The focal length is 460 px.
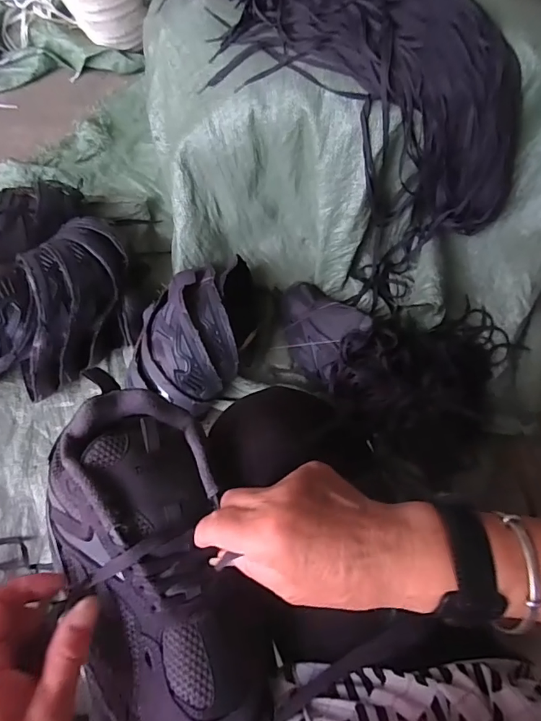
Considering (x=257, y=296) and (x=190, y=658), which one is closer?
(x=190, y=658)

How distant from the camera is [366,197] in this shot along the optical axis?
73.5 cm

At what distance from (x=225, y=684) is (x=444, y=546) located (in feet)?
0.513

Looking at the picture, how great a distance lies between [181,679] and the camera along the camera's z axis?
28.6cm

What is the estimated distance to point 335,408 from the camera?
70.8 cm

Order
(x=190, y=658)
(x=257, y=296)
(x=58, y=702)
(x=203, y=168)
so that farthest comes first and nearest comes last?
(x=257, y=296) → (x=203, y=168) → (x=190, y=658) → (x=58, y=702)

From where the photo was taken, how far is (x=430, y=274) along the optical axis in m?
0.817

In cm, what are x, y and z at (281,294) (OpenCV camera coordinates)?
(2.1, -12.2, 83.7)

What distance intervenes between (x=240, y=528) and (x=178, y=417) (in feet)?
0.461

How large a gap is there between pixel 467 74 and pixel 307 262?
1.348 feet

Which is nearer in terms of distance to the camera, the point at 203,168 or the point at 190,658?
the point at 190,658

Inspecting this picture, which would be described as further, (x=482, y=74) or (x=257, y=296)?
(x=257, y=296)

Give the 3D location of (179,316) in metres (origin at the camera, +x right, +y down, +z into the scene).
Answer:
(-0.133, -0.065, 0.662)

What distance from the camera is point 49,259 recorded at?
0.682 metres

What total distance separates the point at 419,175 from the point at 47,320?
0.640 metres

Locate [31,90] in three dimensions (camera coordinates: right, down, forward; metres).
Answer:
(-0.551, -0.623, 1.025)

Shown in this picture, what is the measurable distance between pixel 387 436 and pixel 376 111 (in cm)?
48.7

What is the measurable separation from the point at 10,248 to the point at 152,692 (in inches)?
26.94

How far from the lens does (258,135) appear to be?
0.711m

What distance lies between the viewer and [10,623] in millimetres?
275

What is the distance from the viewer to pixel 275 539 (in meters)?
0.250

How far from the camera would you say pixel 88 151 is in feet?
3.137

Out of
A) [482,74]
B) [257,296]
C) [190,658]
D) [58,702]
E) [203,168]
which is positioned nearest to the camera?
[58,702]
